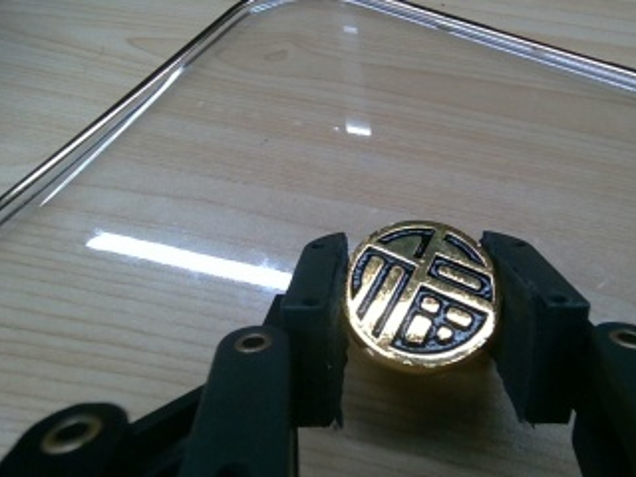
(1) gripper aperture needed for the round gold-and-black ornamented knob? [cm] Reply in plain English.
Solution: Measured across, the round gold-and-black ornamented knob comes to 2.9 centimetres.
